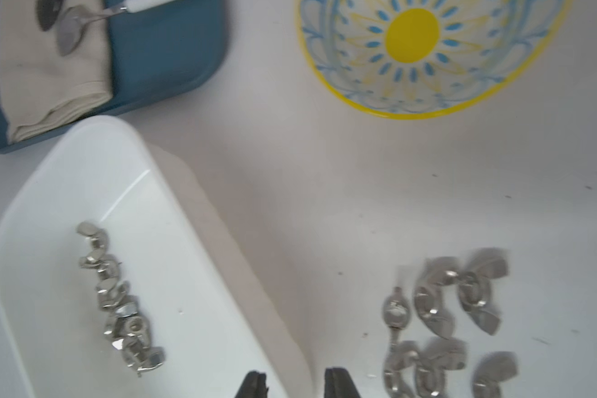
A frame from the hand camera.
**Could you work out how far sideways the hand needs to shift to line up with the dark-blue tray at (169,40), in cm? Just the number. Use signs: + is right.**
-8.3

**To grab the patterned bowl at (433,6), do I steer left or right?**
right

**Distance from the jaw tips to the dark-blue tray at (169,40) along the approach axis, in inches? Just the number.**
8.6

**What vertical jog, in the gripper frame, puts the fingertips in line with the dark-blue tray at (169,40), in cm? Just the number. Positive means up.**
8.7

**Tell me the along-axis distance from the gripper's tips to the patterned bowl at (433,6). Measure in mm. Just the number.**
146

